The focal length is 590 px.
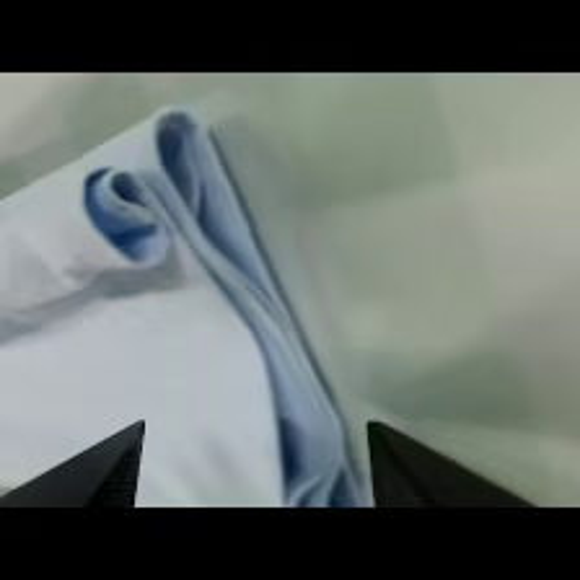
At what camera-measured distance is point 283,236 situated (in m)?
0.169

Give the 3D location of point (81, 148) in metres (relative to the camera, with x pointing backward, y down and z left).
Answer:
(-0.199, -0.058, 0.057)

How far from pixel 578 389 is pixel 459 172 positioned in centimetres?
5.9

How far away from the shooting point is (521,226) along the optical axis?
0.129 meters

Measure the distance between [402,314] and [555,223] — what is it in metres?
0.045

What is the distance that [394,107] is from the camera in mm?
133

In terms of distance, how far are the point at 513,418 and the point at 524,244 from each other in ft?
0.160

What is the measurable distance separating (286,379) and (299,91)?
8.9 cm

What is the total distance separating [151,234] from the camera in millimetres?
190

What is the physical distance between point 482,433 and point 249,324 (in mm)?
76

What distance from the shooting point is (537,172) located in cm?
12.3

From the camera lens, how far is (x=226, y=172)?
16.9 cm

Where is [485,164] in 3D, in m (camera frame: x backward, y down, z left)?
(-0.128, -0.034, -0.050)

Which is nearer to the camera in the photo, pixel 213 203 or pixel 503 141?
pixel 503 141

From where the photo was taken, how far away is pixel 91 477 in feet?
0.485

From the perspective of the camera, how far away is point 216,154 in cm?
16.8

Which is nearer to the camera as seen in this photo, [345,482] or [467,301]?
[467,301]

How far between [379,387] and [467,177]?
0.069 m

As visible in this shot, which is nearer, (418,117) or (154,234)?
(418,117)

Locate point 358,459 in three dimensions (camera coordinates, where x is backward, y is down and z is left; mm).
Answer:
(-197, 46, -35)

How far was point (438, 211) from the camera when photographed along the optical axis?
139mm
